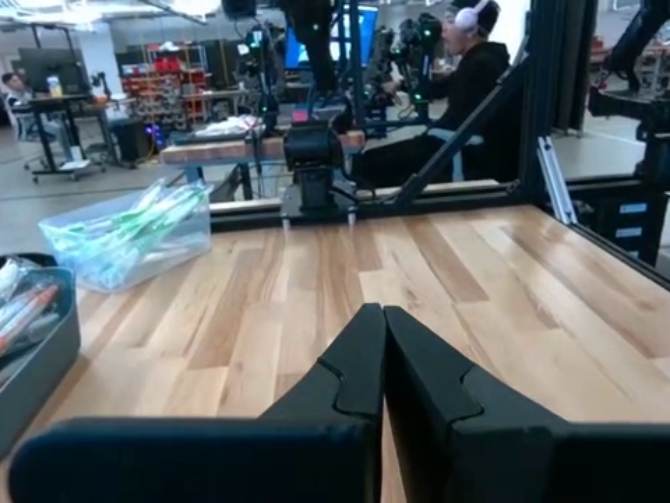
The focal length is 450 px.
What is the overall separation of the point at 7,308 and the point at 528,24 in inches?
30.87

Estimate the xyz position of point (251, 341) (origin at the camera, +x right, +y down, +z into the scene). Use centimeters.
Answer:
(-8.3, 9.1, 45.6)

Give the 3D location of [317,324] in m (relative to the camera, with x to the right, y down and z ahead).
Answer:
(-0.018, 0.077, 0.476)

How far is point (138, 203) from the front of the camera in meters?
0.72

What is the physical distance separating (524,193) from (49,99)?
554.3 cm

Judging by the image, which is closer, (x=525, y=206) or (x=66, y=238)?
(x=66, y=238)

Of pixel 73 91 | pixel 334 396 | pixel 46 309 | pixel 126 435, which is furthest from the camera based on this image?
pixel 73 91

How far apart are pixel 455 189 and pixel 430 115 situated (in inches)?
52.59

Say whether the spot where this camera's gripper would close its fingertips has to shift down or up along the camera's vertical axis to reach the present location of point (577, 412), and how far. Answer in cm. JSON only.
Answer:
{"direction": "down", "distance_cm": 9.9}

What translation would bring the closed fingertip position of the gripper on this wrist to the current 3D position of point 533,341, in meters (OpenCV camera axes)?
(0.172, 0.063, 0.303)

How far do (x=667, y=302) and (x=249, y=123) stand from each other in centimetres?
206.1

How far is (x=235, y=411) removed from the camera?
362 millimetres

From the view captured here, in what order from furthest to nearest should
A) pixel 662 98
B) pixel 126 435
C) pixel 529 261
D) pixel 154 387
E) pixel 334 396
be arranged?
pixel 662 98
pixel 529 261
pixel 154 387
pixel 334 396
pixel 126 435

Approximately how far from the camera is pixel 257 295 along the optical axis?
1.810 ft

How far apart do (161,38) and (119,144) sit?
131.2cm

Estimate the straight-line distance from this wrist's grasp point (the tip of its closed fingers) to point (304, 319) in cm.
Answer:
38.5

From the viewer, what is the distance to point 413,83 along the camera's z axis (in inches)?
78.97

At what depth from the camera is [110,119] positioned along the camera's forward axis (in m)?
5.21

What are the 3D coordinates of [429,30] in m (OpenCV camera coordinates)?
(0.388, -0.907, 1.848)

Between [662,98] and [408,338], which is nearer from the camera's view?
[408,338]

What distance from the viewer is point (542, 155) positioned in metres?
0.74

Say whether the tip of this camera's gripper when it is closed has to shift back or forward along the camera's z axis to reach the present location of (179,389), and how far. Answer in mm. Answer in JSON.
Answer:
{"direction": "forward", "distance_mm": 287}

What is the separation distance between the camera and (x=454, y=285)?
0.53 meters

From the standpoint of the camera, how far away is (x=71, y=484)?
3.6 cm

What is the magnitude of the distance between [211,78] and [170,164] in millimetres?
3666

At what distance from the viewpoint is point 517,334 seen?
1.399ft

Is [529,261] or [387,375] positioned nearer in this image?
[387,375]
